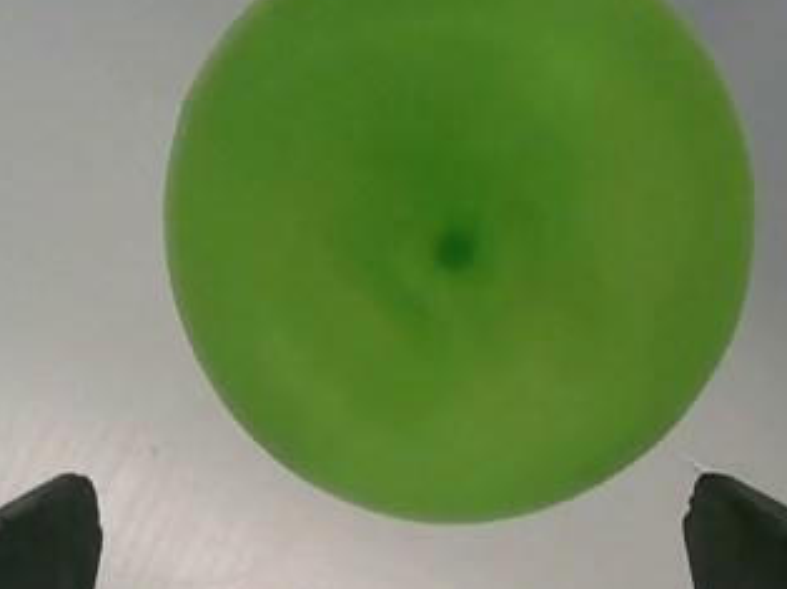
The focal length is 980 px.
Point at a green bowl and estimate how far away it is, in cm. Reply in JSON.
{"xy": [462, 219], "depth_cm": 14.1}
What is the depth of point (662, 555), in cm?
30.9
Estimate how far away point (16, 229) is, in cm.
30.8
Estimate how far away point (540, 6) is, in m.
0.139
